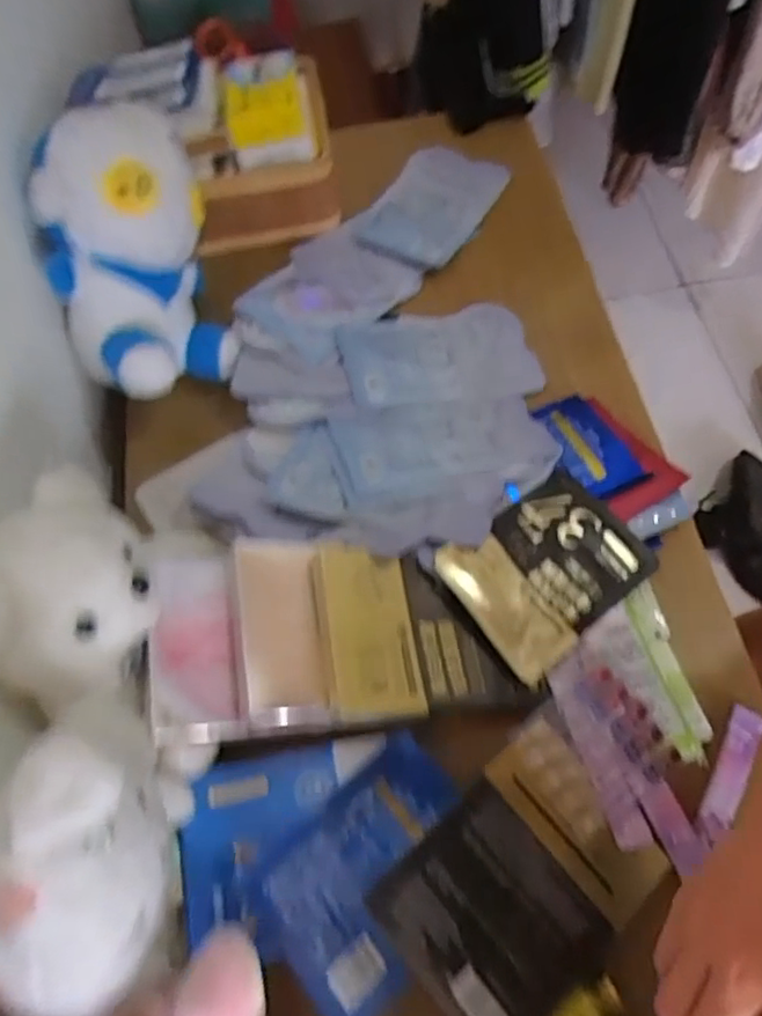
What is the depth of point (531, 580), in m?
0.567
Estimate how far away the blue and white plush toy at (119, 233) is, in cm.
65.5
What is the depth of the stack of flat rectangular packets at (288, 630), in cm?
51.7
